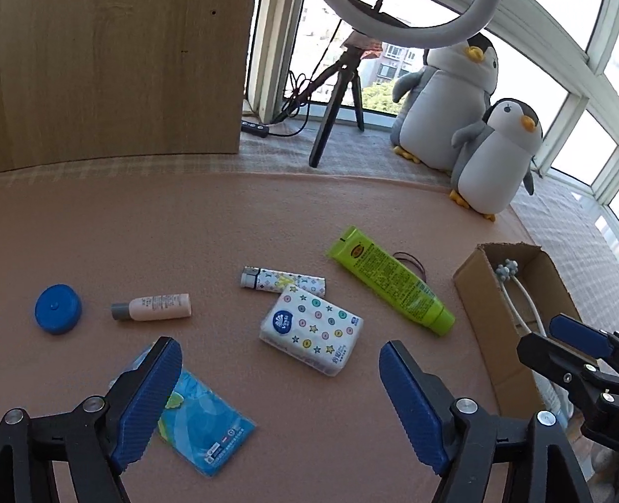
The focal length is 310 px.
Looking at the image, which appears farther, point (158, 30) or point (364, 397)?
point (158, 30)

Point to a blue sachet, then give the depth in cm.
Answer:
[204, 421], 19.8 cm

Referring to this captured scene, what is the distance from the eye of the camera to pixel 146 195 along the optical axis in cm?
33.8

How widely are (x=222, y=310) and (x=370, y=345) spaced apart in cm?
14.3

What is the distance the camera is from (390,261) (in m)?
0.323

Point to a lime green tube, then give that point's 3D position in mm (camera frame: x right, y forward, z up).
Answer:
[391, 286], at (86, 315, -37)

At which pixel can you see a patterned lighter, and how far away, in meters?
(284,279), 0.294 meters

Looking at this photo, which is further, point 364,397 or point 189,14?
point 189,14

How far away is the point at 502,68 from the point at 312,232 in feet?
2.203

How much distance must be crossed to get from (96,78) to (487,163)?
0.585 metres

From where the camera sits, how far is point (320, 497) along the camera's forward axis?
182 millimetres

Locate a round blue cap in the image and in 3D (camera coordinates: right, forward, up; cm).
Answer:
[58,308], at (-22.6, 20.7, -5.2)

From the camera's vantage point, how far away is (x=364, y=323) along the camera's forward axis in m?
0.296

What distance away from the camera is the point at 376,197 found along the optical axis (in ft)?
1.430

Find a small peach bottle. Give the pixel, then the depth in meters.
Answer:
(152,307), 0.233 meters

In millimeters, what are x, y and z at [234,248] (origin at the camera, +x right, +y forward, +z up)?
(-79, 317, 4)

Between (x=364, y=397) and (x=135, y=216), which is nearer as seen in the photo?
(x=364, y=397)

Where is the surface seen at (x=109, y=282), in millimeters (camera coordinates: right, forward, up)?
(-194, 254, -30)

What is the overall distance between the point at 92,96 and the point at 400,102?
559mm

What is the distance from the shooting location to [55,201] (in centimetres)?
29.6

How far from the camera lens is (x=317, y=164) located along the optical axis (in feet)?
1.477

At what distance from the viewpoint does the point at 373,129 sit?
1.945 ft

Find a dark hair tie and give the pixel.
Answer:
[412,261]
